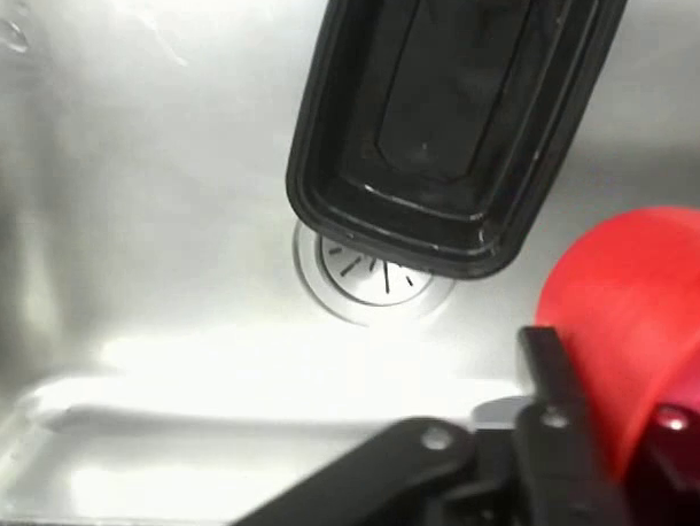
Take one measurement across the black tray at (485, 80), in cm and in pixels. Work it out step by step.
Real span ≈ 16.1 cm
Endpoints: (323, 24), (582, 114)
Apparent span = √((582 - 323)² + (114 - 24)²) = 274 px
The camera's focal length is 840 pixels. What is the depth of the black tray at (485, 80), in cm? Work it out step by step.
Distance from the camera = focal length × real span / apparent span = 840 × 16.1 / 274 = 49.4 cm
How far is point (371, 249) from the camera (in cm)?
52.4
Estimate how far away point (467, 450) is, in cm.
11.9
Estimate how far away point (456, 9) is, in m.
0.506
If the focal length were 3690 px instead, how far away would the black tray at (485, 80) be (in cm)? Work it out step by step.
Distance from the camera = focal length × real span / apparent span = 3690 × 16.1 / 274 = 216.8 cm
